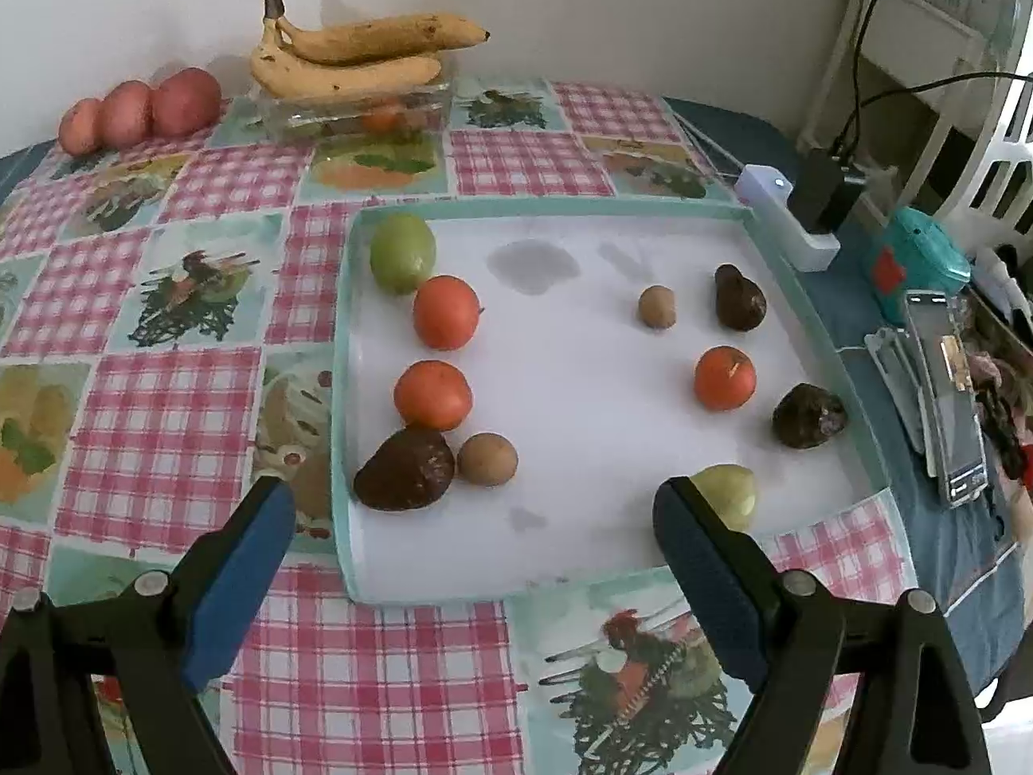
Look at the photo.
> the dark avocado how wide
Reply in plain English.
That'd be about 4.4 cm.
> How wide does the small brown fruit measure? Reply in plain English.
About 2.7 cm, judging by the image.
> Which object lies further away from the lens, the dark avocado or the white tray? Reply in plain English.
The farther one is the white tray.
